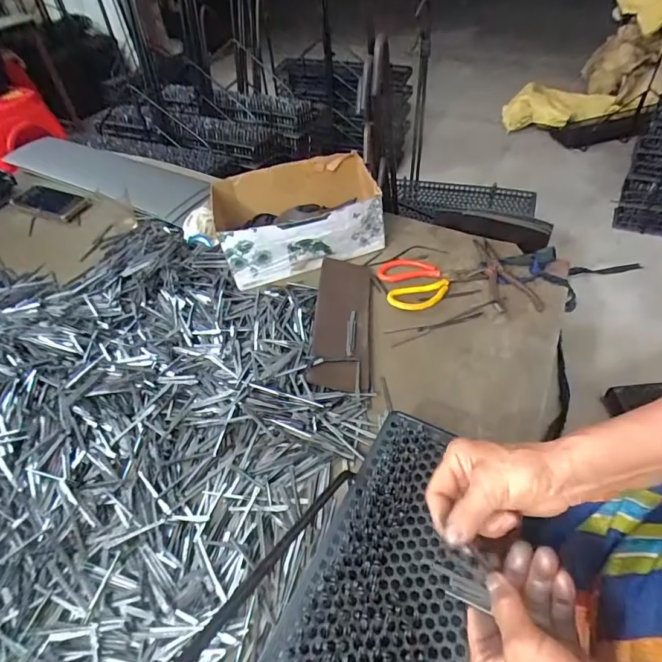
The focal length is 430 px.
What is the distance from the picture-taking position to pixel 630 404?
3.306 feet

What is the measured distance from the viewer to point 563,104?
1.83 meters

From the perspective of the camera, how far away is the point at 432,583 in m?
0.36

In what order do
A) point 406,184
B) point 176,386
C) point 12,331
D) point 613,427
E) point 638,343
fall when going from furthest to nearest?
point 638,343 > point 406,184 > point 12,331 > point 176,386 > point 613,427

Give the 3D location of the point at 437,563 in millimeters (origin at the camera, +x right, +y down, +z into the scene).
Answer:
(92, 201, 371)

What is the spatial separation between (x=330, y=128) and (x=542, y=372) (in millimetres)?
1704

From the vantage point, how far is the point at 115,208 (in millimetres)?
933

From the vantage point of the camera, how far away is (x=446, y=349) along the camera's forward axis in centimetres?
60.8

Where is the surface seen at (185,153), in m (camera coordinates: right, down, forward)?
(-0.407, -0.495, 1.195)

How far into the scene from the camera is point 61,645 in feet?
1.32

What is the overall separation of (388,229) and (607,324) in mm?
838

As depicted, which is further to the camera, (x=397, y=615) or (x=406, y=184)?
(x=406, y=184)

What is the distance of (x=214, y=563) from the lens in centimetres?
43.2

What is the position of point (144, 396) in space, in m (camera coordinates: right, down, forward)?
(-0.261, 0.092, 0.598)

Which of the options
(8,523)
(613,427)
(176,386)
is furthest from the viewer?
(176,386)

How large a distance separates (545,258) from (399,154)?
5.616 feet

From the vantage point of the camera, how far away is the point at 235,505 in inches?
19.05

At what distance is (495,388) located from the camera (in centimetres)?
56.2

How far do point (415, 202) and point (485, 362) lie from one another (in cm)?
59.5

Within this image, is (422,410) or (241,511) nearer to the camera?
(241,511)

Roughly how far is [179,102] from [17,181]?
0.73 m

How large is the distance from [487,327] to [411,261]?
0.18m

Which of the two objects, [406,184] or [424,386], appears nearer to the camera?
[424,386]
